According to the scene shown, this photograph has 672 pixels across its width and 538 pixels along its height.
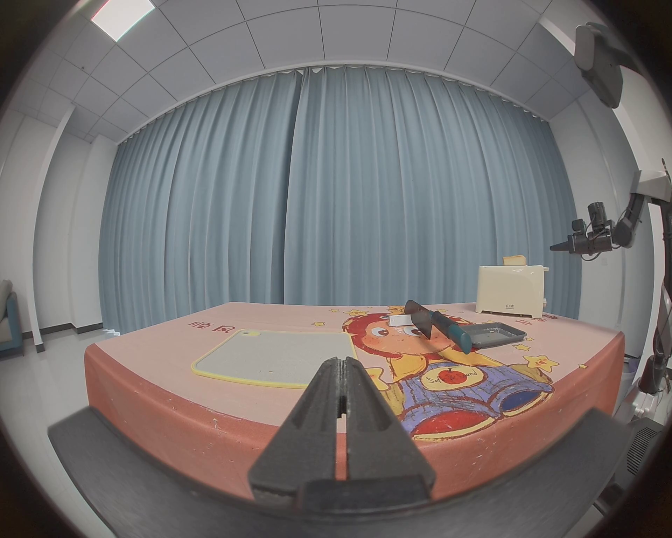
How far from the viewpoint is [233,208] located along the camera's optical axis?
3.972ft

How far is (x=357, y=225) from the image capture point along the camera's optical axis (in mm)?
1165

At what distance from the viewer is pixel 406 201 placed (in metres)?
1.15

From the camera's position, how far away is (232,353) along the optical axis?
268mm

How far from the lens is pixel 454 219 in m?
1.14

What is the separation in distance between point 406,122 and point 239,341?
1.72m

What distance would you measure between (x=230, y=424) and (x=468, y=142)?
1969 millimetres

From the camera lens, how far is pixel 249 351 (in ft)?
0.94

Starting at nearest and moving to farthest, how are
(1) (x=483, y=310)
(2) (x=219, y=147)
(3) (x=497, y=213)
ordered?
(1) (x=483, y=310), (3) (x=497, y=213), (2) (x=219, y=147)

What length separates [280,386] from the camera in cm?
19.8

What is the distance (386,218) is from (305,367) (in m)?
1.10

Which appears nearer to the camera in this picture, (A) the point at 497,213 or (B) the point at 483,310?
(B) the point at 483,310

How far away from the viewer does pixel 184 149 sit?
1.25 metres

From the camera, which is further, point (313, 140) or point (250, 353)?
point (313, 140)

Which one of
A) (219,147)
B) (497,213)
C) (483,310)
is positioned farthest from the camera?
(219,147)

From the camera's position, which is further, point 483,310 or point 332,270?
point 332,270

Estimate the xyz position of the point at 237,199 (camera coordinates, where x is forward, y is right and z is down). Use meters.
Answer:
(1.209, -0.731, -0.523)

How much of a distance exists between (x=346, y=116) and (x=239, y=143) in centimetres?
87.9

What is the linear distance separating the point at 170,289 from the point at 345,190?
66.77 inches

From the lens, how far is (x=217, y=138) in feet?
4.02

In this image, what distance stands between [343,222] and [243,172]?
886mm

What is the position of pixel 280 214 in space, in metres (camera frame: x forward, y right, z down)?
(1.181, -0.369, -0.373)

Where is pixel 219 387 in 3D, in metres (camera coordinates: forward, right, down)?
(0.179, -0.145, 0.148)
